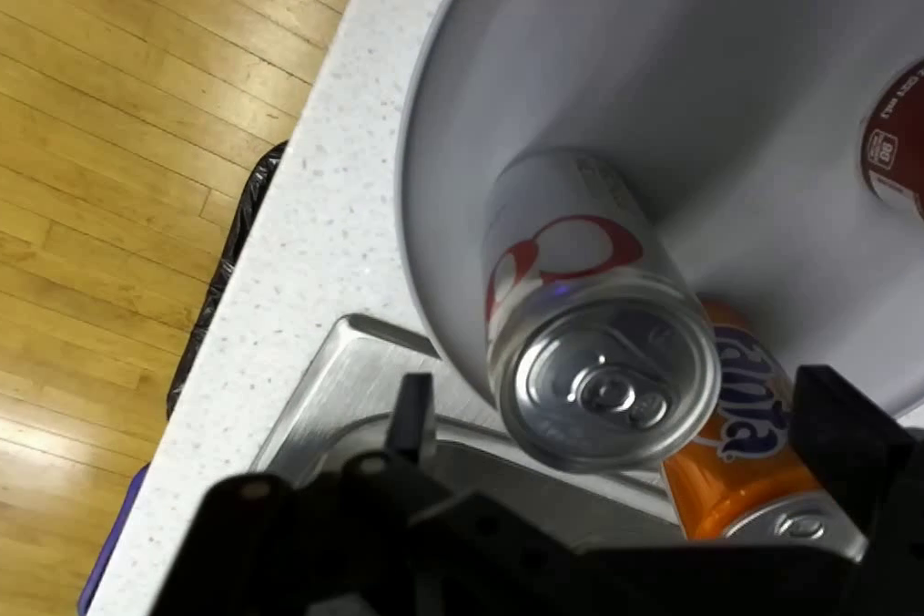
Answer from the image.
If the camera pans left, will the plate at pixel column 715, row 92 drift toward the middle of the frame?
no
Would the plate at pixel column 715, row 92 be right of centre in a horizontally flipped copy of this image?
no
